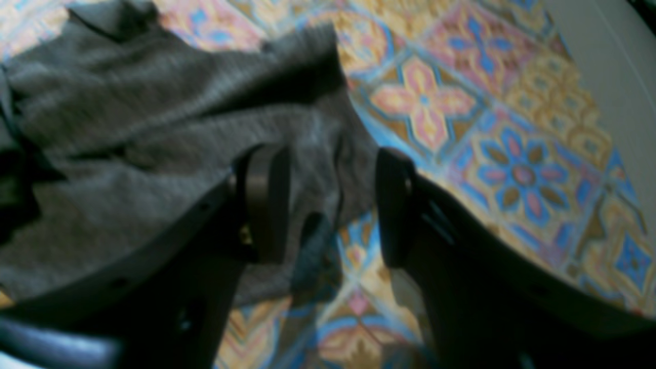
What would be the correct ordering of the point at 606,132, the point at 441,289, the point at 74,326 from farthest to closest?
1. the point at 606,132
2. the point at 441,289
3. the point at 74,326

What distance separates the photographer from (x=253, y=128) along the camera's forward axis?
0.171 metres

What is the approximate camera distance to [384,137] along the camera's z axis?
21.0cm

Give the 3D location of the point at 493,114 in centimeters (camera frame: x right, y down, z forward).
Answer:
(13.7, -5.8, 23.0)

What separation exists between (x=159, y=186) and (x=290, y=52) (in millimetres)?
117

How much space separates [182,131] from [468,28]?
0.273 meters

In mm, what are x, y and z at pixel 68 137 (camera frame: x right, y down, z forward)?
(-149, -27, 159)

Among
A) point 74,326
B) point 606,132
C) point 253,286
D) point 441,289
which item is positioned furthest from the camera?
point 606,132

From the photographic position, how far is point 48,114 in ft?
0.513

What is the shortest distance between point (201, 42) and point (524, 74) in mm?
285

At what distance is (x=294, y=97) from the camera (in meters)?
0.198

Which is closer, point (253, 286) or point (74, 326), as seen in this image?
point (74, 326)

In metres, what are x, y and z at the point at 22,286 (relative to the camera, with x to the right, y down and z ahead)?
(-0.154, 0.052, 0.139)

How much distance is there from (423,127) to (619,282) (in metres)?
0.167

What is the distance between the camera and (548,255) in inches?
7.33

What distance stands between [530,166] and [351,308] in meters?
0.173

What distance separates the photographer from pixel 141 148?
6.45 inches

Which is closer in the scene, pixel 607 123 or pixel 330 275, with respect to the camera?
pixel 330 275

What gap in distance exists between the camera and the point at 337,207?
0.172 metres

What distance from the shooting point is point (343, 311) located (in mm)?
160

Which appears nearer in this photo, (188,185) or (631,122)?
(188,185)

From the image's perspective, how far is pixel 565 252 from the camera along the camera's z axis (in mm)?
189

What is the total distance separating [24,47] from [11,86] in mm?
92
